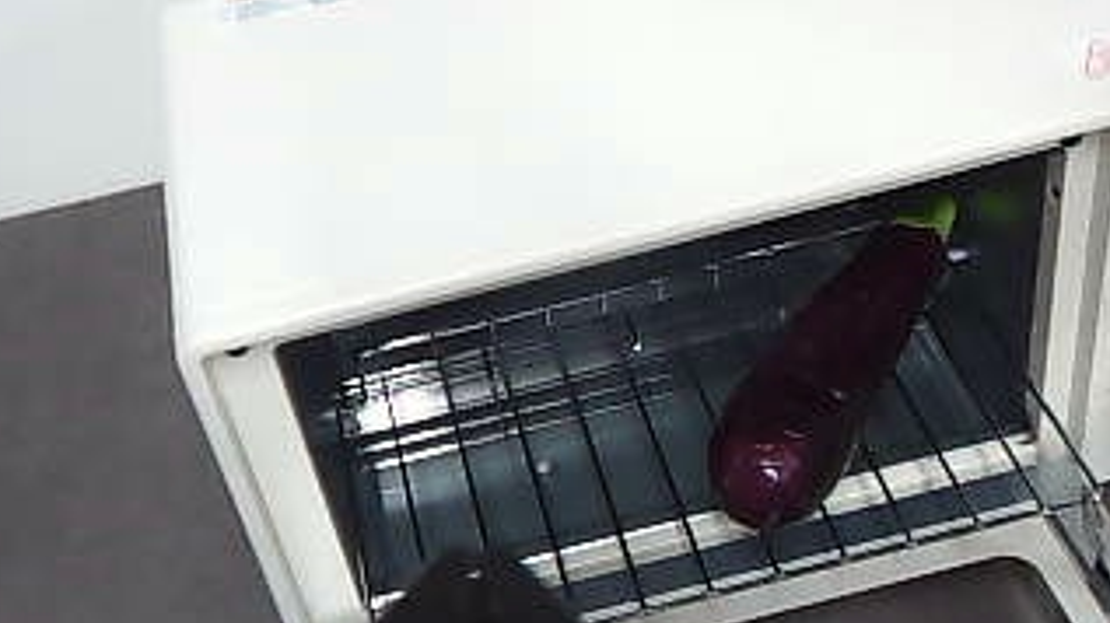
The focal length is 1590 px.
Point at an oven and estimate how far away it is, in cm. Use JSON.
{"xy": [512, 187], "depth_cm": 50.7}
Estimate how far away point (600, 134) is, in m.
0.519
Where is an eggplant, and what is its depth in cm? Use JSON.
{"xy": [786, 432], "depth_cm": 52.8}
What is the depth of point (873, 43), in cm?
52.9
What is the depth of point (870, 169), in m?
0.482
